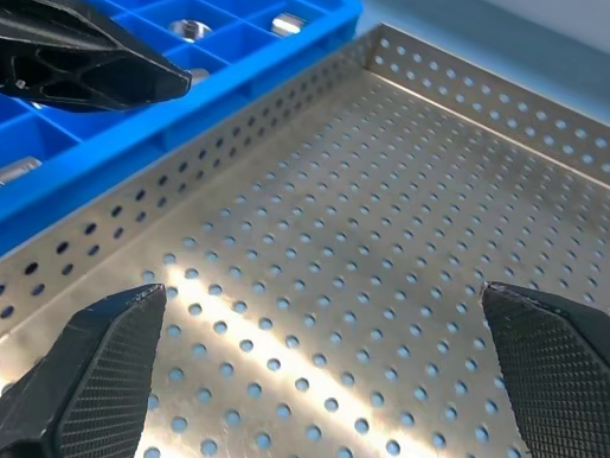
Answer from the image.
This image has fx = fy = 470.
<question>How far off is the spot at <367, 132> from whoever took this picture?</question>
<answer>37.2 centimetres</answer>
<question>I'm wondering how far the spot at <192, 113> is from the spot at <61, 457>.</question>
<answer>20.7 centimetres</answer>
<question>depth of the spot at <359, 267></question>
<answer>27.7 centimetres</answer>
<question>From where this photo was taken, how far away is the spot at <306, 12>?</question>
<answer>37.6 centimetres</answer>
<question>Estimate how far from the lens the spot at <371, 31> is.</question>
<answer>39.3 centimetres</answer>
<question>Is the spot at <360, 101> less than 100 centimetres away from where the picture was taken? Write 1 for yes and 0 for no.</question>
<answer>1</answer>
